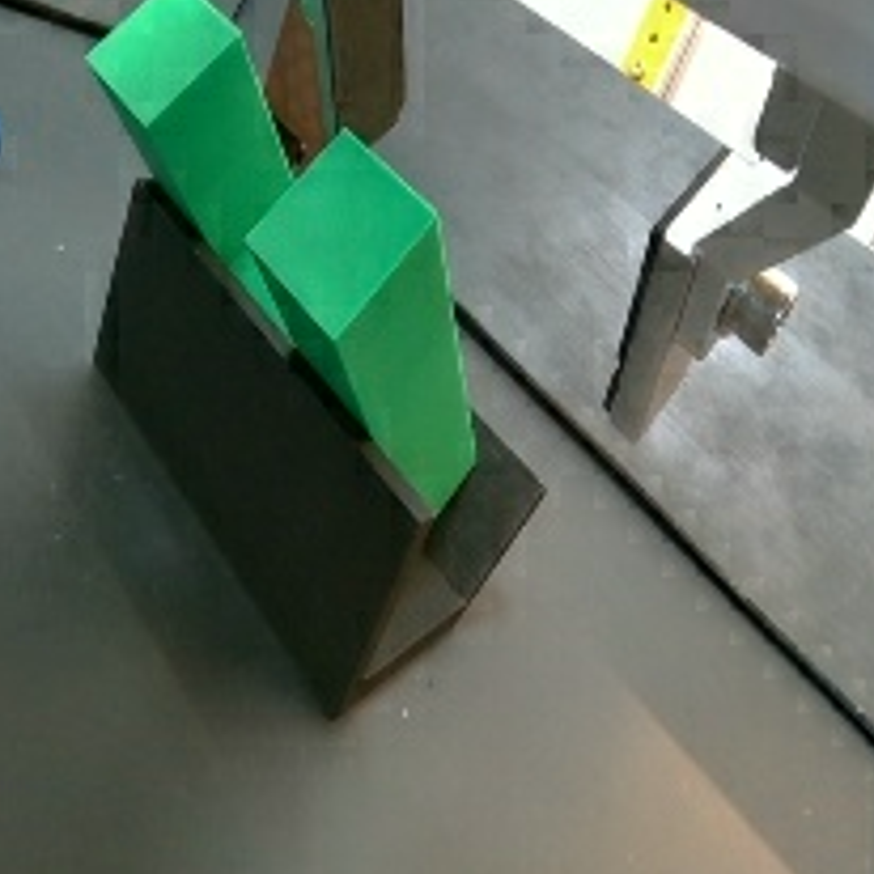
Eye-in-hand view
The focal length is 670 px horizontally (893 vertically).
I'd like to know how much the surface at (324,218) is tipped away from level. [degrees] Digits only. 52
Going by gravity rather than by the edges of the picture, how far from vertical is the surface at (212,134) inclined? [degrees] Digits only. 0
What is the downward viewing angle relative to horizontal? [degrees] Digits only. 26
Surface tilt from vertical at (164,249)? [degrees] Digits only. 1
